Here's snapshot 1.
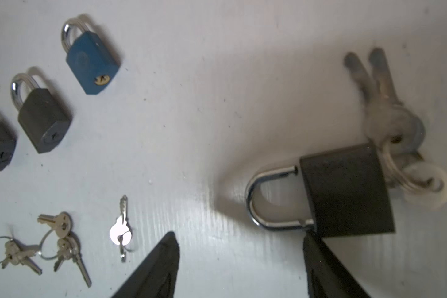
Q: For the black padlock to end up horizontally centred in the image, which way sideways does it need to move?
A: left
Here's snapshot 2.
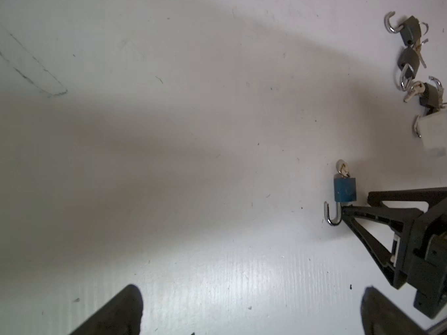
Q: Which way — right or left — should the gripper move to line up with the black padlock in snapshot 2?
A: right
